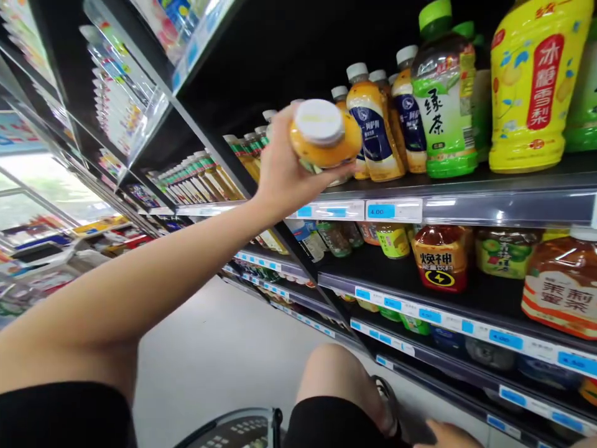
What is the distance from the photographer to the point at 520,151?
14.6cm

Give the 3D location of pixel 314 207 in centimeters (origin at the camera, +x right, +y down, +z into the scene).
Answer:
(3.0, -3.8, 35.0)

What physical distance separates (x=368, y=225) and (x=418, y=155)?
0.313 m

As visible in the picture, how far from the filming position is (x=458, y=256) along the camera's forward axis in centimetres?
27.0

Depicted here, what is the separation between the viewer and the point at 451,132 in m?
0.188

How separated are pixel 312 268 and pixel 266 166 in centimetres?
46.4

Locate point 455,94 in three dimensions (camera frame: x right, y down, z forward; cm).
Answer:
(16.1, -18.3, 16.6)

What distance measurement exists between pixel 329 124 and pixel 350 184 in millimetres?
331

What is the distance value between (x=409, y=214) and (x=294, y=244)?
14.81 inches

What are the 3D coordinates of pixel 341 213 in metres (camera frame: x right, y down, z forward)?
(0.065, -0.022, 0.297)

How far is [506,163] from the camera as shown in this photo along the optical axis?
6.35 inches

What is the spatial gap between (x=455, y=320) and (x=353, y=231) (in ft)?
1.240

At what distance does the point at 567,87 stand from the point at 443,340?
670 mm

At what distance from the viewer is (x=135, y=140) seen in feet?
2.560

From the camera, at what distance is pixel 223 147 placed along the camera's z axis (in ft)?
1.449

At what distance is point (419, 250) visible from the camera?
310mm

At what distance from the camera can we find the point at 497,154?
0.167 metres

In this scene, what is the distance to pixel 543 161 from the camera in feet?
0.449
